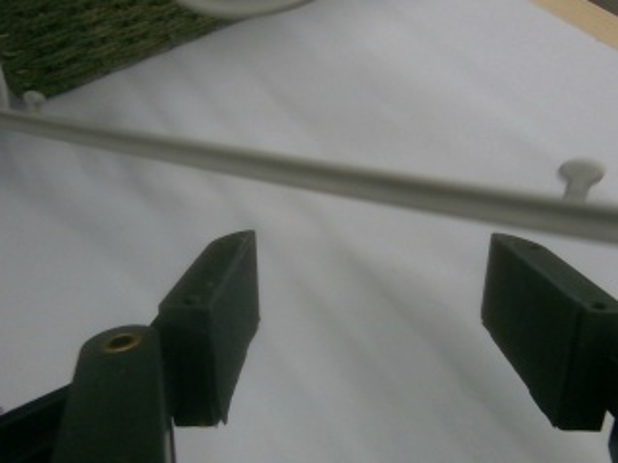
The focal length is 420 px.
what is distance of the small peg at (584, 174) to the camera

26.6 cm.

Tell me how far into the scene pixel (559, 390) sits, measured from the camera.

7.1 cm.

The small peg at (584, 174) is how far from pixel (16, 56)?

37.9 cm.

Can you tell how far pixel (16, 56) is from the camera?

28.1 cm.

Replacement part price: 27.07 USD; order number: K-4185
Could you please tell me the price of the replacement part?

The replacement part costs 27.07 USD.

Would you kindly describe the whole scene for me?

A long, pale grey rod runs across a white surface, with dark gripper jaws in the foreground. A textured green piece lies at the upper left, next to part of a pale rounded object at the top edge. A strip of light brown, wood-like material shows in the upper right corner.

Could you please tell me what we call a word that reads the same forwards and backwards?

A palindrome

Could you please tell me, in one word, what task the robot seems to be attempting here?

Grasping

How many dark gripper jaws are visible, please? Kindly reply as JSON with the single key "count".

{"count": 2}

